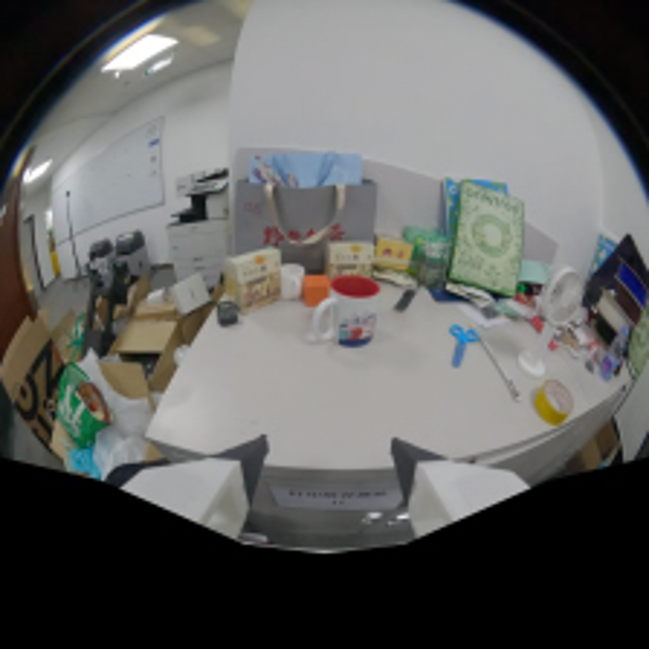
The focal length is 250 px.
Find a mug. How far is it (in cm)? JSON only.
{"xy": [352, 302], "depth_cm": 37.0}
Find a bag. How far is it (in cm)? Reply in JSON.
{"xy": [299, 221], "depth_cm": 51.4}
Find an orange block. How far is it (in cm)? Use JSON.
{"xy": [314, 288], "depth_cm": 50.1}
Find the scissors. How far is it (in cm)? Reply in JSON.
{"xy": [462, 337], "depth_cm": 43.5}
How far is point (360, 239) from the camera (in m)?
0.56
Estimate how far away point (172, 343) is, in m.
1.30
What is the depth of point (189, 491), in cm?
6.5
